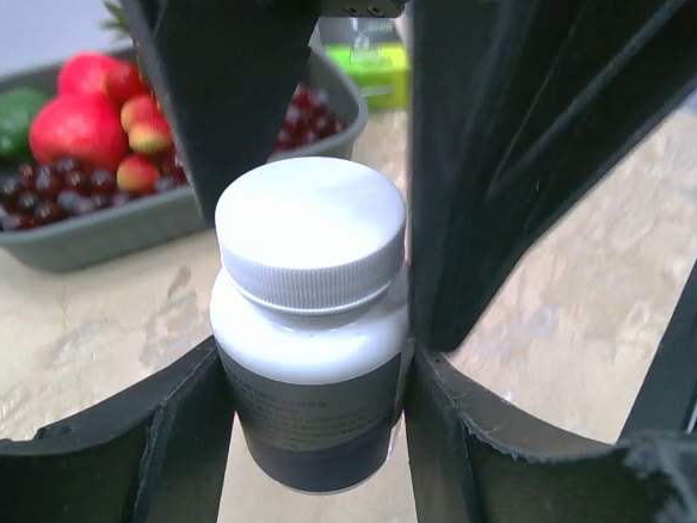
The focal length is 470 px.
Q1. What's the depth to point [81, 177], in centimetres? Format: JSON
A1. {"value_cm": 38.0}

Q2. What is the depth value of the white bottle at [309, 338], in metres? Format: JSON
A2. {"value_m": 0.092}

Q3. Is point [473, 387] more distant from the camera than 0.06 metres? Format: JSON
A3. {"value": true}

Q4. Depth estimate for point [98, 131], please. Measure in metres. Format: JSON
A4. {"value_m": 0.409}

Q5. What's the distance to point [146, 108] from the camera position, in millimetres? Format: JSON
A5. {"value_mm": 420}

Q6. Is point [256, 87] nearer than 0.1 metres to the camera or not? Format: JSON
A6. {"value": false}

